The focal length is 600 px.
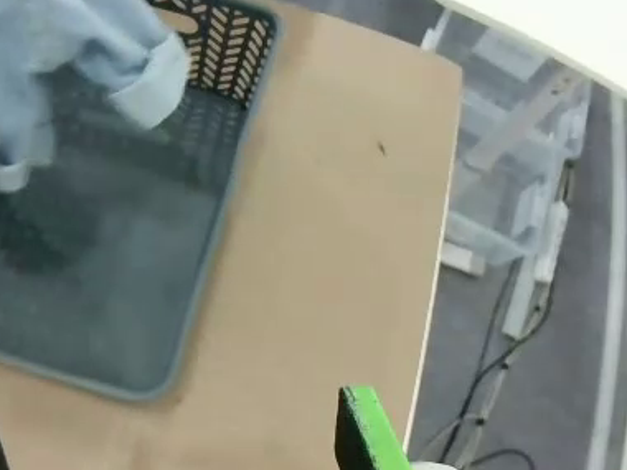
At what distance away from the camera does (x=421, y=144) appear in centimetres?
56.6

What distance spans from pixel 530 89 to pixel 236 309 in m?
1.593

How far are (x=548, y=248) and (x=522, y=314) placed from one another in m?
0.211

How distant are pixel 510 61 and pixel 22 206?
1649mm

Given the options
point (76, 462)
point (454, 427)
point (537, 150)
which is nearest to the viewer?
point (76, 462)

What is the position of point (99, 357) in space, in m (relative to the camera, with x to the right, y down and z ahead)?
(-0.162, 0.092, 0.430)

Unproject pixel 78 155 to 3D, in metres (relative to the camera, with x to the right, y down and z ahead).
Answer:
(-0.200, -0.069, 0.484)

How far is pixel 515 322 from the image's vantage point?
4.917ft

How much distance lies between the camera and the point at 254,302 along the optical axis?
47.6 cm

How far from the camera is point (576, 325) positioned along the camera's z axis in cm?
154.9

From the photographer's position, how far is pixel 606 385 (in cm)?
149.9

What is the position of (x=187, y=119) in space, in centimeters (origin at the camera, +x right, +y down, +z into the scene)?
(-11.1, -10.3, 51.9)

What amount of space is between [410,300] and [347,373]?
8.4 centimetres

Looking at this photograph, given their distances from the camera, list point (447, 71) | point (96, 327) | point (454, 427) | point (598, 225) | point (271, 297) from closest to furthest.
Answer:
point (96, 327) → point (271, 297) → point (447, 71) → point (454, 427) → point (598, 225)

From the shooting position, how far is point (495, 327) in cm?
150.8

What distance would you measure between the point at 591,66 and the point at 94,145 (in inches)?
23.59

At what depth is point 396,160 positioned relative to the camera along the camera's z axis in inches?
21.76

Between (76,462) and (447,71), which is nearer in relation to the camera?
(76,462)

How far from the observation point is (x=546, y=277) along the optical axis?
1545 mm

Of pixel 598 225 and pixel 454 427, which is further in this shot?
pixel 598 225

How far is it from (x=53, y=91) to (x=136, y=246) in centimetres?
17.2

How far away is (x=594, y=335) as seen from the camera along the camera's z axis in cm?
155.1

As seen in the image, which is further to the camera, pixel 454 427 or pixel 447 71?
pixel 454 427
